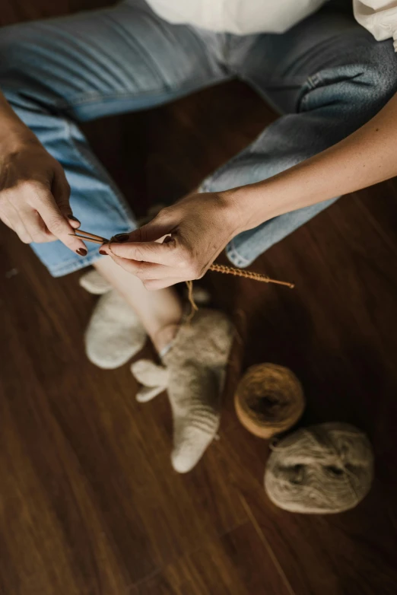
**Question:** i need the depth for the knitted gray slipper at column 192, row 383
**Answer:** 91.3 centimetres

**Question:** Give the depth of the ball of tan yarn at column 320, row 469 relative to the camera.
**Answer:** 85.3 centimetres

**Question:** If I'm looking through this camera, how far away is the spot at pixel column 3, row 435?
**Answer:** 94.3 centimetres

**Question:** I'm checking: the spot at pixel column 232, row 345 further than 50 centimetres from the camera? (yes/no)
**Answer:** yes

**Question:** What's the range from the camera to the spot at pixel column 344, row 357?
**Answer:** 96.3 centimetres

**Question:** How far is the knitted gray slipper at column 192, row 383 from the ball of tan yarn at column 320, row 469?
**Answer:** 19.7 centimetres

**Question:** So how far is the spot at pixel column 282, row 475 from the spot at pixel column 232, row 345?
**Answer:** 19.2 centimetres

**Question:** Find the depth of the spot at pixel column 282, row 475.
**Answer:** 87.1 centimetres

